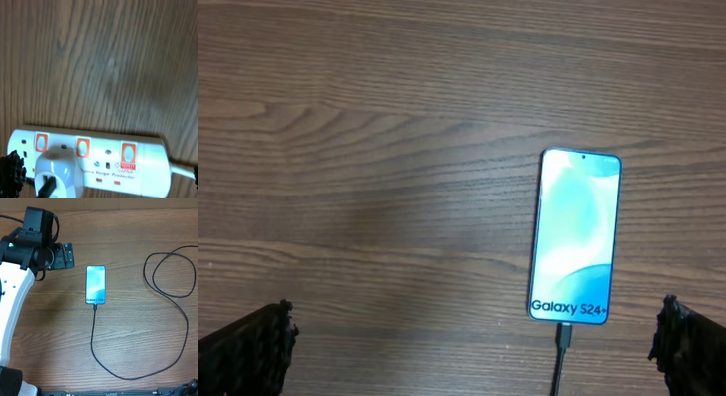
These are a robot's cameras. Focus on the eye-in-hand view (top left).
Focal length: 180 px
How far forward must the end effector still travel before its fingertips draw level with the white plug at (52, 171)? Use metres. Roughly 0.061 metres
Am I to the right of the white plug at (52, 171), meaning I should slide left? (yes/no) Yes
